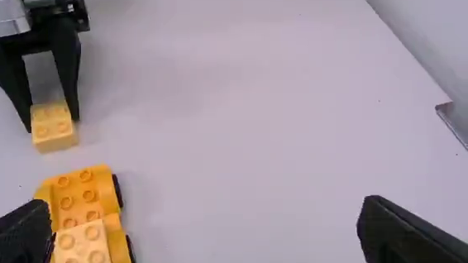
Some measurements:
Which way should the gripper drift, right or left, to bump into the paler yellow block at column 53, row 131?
Left
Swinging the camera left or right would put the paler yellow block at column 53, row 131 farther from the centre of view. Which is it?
Right
